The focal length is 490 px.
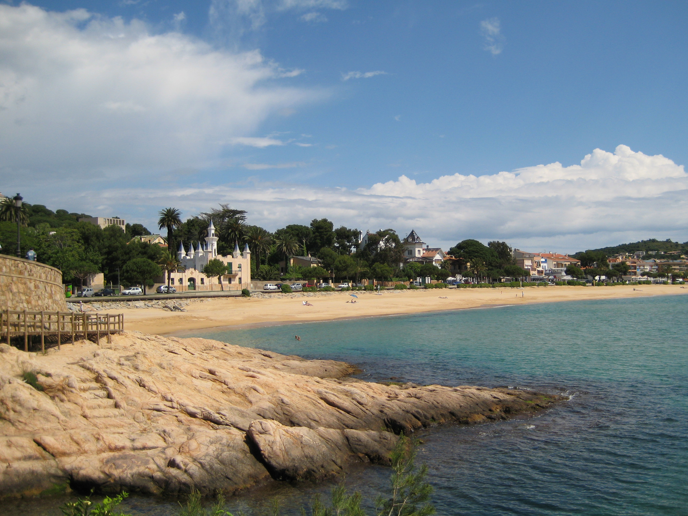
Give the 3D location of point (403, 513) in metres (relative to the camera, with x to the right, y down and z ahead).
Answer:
(0.86, 3.68, 7.00)

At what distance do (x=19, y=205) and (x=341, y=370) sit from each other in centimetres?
1585

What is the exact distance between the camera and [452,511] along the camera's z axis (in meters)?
11.2

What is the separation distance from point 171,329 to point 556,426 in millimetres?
31138

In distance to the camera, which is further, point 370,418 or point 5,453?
point 370,418

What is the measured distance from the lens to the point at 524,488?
12.3 metres

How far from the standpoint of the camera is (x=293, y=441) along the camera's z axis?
42.2 ft

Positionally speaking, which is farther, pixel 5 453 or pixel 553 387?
pixel 553 387

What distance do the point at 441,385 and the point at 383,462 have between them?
8301 mm

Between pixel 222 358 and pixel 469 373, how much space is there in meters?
12.0

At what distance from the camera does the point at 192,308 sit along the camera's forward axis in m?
52.7

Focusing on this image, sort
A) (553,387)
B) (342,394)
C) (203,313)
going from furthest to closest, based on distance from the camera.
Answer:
(203,313) → (553,387) → (342,394)

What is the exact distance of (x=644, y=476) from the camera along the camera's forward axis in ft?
42.2

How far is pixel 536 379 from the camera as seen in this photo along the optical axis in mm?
22844

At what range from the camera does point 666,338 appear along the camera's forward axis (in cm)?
3559

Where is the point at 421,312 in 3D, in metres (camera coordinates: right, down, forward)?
(9.26, 6.54, 58.31)

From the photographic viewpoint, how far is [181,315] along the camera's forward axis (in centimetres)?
4694

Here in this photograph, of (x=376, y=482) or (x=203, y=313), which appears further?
(x=203, y=313)

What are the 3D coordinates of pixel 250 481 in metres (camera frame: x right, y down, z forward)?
(-2.31, 5.54, 12.05)

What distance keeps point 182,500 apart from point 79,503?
514cm

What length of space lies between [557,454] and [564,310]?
173ft

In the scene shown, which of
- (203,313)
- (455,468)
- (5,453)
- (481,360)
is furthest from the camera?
(203,313)

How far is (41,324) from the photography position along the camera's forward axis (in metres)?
16.2
